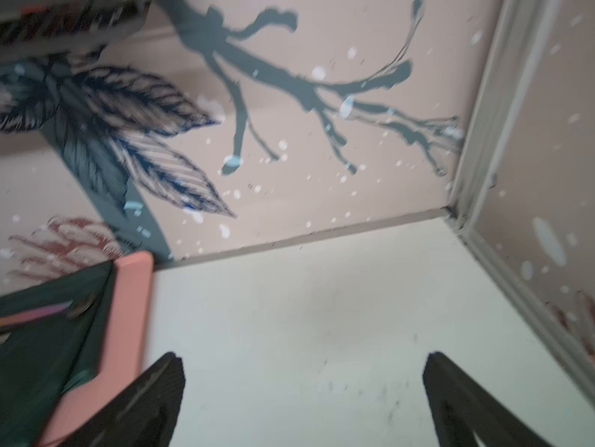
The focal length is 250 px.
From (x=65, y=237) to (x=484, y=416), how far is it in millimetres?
602

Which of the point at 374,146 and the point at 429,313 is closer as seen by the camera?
the point at 429,313

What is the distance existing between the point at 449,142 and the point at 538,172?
0.127 m

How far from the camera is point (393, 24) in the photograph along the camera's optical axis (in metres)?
0.320

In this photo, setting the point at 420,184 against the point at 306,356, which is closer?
the point at 306,356

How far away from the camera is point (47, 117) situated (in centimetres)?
34.6

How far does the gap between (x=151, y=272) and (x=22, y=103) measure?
27.4cm

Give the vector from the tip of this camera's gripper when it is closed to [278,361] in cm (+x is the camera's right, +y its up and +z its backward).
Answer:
(-2.5, -11.0, -21.9)

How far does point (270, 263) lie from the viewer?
43.0 cm

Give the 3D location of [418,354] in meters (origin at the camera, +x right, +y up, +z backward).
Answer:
(0.148, -0.147, -0.304)

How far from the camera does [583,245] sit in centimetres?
30.2

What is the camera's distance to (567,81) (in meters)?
0.282

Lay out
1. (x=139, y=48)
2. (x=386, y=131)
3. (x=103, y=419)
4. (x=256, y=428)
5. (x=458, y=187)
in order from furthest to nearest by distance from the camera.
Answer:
(x=458, y=187) > (x=386, y=131) > (x=139, y=48) > (x=256, y=428) > (x=103, y=419)

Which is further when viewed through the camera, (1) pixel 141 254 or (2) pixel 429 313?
(1) pixel 141 254

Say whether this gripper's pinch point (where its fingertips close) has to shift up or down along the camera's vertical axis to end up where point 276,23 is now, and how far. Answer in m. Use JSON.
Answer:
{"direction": "up", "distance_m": 0.281}

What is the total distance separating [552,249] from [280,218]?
1.328 feet

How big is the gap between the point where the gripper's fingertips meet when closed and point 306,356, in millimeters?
244

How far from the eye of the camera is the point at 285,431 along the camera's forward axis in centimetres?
26.5

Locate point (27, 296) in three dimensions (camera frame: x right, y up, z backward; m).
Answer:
(-0.448, -0.113, -0.421)

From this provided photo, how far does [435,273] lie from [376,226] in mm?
124

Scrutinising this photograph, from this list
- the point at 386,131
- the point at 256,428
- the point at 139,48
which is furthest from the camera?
the point at 386,131

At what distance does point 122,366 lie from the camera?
1.073ft

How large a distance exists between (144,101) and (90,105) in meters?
0.073

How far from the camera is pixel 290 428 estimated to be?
26.6 cm

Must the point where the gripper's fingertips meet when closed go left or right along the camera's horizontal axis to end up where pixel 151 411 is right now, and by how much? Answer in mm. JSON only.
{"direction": "left", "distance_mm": 47}

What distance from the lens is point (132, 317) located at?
377mm

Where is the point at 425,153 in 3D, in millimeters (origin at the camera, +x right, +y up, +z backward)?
(221, 112, -426)
